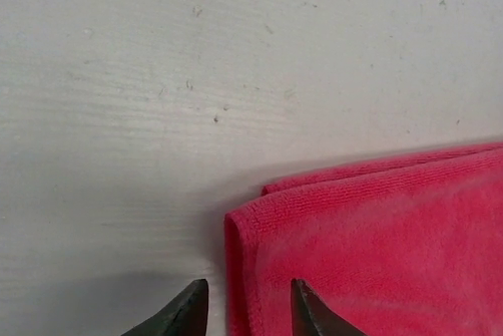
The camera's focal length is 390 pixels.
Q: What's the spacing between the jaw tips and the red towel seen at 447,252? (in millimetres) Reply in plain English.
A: The gap between the jaw tips and the red towel seen at 447,252 is about 148 millimetres.
